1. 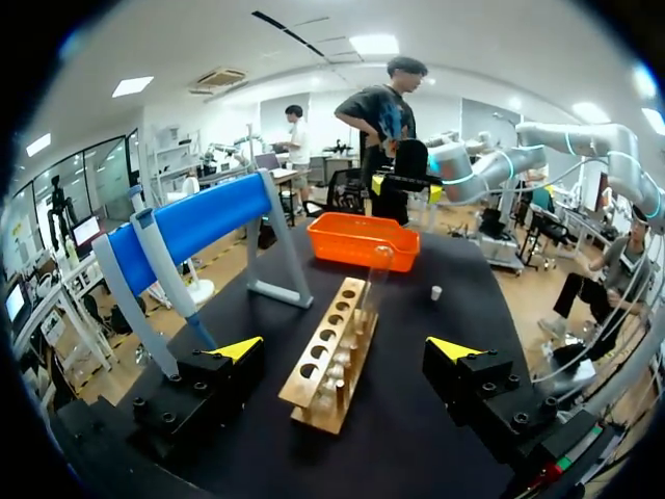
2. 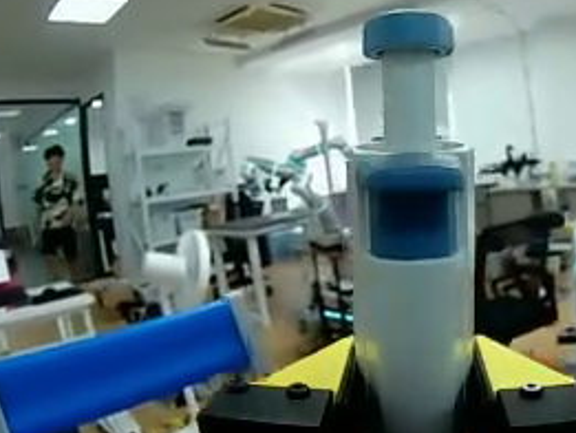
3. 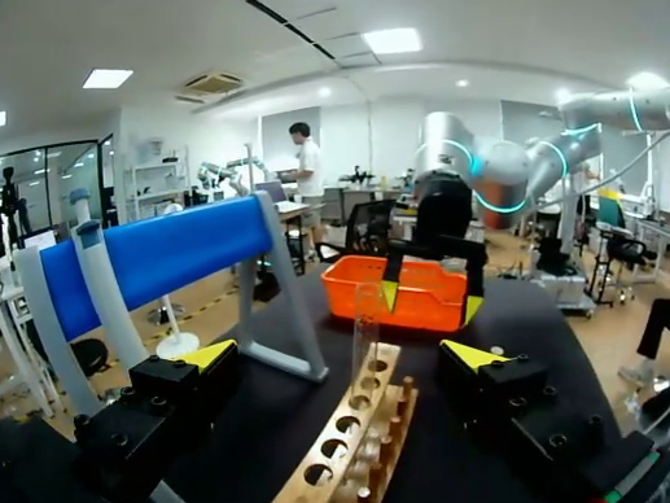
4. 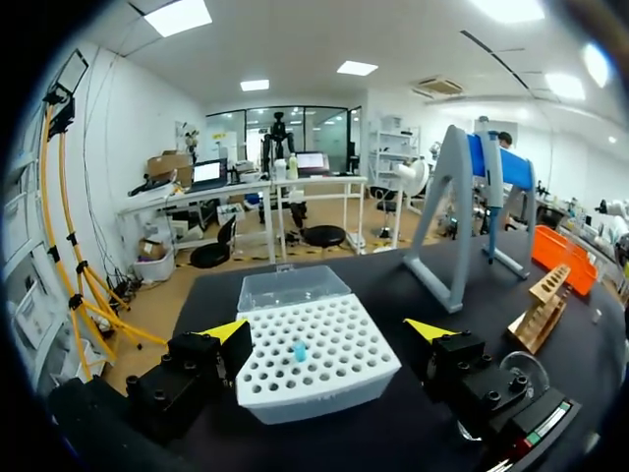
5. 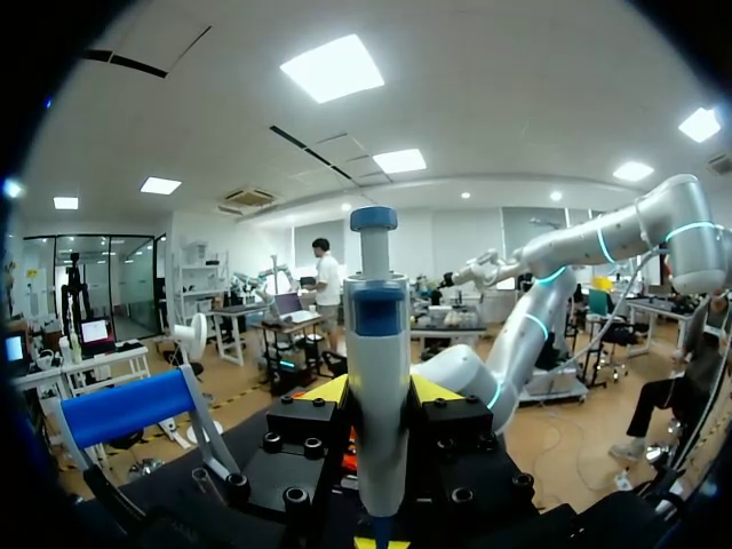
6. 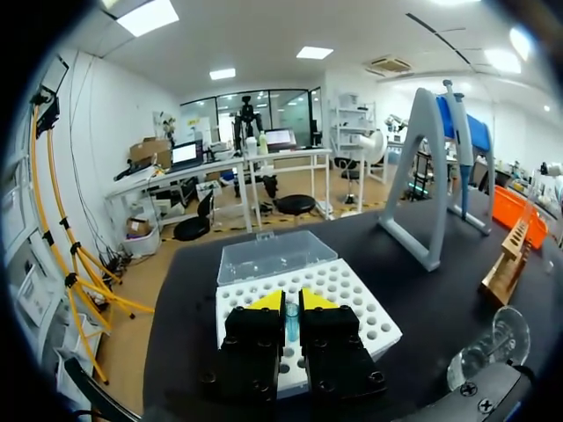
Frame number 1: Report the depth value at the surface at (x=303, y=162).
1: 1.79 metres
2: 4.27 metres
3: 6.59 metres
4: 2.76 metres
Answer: 4: 2.76 metres
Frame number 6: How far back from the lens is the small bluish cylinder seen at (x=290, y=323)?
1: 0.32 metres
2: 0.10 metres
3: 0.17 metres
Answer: 2: 0.10 metres
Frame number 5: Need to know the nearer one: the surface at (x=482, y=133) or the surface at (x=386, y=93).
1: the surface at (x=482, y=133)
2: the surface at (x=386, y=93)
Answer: 2: the surface at (x=386, y=93)
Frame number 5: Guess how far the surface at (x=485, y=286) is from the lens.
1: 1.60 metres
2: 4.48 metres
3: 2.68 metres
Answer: 1: 1.60 metres
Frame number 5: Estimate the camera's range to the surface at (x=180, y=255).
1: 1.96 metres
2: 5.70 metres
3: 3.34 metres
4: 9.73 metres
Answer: 3: 3.34 metres
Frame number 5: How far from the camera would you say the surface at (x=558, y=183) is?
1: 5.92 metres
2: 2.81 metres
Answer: 2: 2.81 metres
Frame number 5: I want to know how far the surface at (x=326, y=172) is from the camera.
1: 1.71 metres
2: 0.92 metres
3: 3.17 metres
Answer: 3: 3.17 metres
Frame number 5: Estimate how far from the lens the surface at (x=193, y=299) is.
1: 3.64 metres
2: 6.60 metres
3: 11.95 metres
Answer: 1: 3.64 metres
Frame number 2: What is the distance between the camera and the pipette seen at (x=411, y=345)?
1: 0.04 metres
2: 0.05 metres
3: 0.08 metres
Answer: 3: 0.08 metres
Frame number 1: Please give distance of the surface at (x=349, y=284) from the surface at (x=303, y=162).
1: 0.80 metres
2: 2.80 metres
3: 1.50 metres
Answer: 2: 2.80 metres
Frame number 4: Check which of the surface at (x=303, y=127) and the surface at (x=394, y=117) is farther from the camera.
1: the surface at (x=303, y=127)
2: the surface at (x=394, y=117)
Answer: 1: the surface at (x=303, y=127)
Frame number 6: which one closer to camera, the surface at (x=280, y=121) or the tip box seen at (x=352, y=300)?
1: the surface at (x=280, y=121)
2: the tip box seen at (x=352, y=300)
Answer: 2: the tip box seen at (x=352, y=300)
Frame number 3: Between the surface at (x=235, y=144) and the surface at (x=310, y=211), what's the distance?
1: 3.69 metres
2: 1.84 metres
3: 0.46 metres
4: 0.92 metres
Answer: 1: 3.69 metres
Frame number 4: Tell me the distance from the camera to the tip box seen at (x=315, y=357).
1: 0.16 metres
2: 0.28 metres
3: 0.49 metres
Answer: 1: 0.16 metres
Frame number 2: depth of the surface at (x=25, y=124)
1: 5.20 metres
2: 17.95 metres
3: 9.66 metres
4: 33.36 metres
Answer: 1: 5.20 metres
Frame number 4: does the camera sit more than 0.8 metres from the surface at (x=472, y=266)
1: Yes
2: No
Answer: 2: No
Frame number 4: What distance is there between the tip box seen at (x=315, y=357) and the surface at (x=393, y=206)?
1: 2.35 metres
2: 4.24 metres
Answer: 1: 2.35 metres
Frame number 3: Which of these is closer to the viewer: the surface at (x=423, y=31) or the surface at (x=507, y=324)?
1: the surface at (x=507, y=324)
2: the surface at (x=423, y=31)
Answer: 1: the surface at (x=507, y=324)
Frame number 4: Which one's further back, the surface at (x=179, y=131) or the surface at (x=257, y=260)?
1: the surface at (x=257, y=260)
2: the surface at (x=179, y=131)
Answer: 2: the surface at (x=179, y=131)
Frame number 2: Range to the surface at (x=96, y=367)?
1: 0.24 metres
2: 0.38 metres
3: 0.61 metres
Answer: 2: 0.38 metres
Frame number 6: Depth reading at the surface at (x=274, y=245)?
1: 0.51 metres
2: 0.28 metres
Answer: 2: 0.28 metres
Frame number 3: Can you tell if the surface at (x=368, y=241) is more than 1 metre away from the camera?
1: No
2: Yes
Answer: 2: Yes
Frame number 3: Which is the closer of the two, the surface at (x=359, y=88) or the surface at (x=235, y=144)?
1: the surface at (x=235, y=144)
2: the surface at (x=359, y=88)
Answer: 2: the surface at (x=359, y=88)
